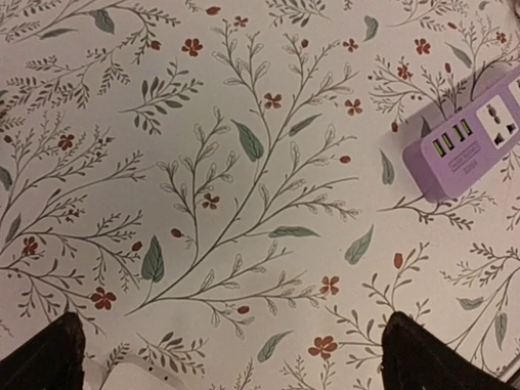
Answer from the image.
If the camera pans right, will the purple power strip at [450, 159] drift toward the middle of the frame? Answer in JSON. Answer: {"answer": "yes"}
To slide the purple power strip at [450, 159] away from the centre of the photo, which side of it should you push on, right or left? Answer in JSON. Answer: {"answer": "left"}
